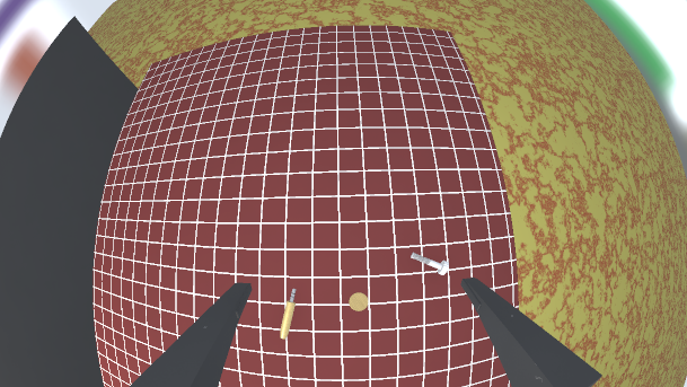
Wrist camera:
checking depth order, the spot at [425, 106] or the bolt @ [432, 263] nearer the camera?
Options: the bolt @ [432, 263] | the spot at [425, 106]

the bolt @ [432, 263]

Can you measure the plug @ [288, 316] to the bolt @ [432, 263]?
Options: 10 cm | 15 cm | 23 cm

15 cm

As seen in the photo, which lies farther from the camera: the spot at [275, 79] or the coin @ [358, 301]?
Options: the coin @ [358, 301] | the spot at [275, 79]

the spot at [275, 79]

